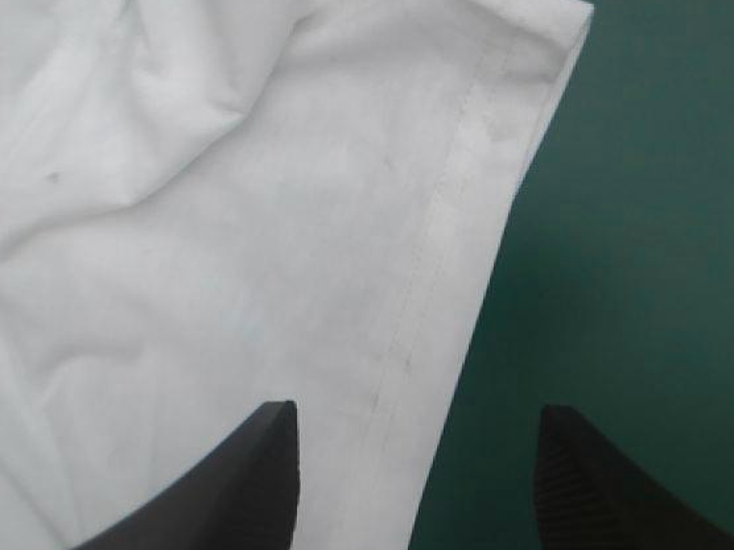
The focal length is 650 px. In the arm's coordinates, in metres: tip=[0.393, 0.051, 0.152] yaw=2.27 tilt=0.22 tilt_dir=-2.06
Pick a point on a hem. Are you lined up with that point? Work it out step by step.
Hem: at (440, 256)
Spot straight below the gripper: (434, 352)
Gap right in the picture ~ 0.001 m
Gap up in the picture ~ 0.028 m
Picture right, in the arm's axes = (cos(yaw), sin(yaw)) = (cos(2.27), sin(2.27)) = (-0.644, 0.765)
Picture up, in the arm's axes = (-sin(yaw), cos(yaw)) = (-0.765, -0.644)
Move = gap right * picture right + gap up * picture up = 0.001 * (-0.644, 0.765) + 0.028 * (-0.765, -0.644) = (-0.022, -0.017) m
Goal = tip + move = (0.393, 0.051) + (-0.022, -0.017) = (0.371, 0.034) m
Distance to move = sqrt((-0.022)**2 + (-0.017)**2) = 0.028 m
Lined up (within 0.02 m)? 0.028 >= 0.02, so no
